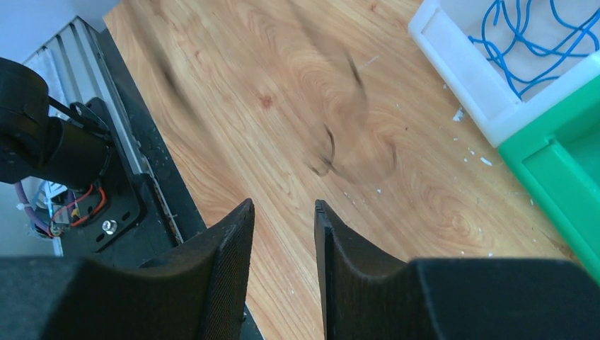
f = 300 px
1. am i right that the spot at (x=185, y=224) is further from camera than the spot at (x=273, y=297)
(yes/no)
yes
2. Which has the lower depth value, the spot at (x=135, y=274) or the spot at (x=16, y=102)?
the spot at (x=135, y=274)
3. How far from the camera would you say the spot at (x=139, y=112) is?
381 mm
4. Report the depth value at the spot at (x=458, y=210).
214 mm
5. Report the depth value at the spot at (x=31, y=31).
480 mm
